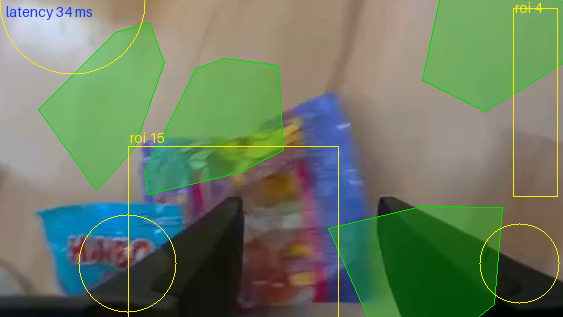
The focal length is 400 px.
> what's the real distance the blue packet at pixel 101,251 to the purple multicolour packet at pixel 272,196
About 7.0 cm
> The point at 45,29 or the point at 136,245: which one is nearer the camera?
The point at 136,245
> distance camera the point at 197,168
About 14.3 cm
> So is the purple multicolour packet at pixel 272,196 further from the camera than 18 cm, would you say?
No
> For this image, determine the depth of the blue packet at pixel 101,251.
About 15.0 cm
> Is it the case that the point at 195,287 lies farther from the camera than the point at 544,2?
No
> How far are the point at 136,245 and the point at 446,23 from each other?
About 13.5 cm
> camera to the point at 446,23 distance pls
About 13.4 cm
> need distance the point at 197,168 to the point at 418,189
About 7.7 cm
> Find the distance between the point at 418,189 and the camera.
About 13.5 cm
